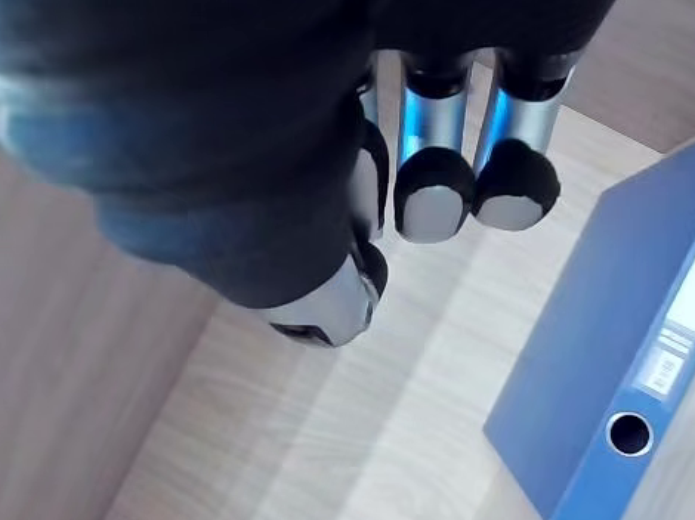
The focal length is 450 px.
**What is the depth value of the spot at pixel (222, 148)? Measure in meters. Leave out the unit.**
0.052

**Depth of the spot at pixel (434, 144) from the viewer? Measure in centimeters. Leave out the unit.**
13.2

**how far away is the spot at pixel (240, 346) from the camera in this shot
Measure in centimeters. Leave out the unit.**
49.6

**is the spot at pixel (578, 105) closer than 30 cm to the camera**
nope

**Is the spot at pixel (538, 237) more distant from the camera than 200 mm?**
yep

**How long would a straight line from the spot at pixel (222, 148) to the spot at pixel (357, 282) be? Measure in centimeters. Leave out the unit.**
5.1

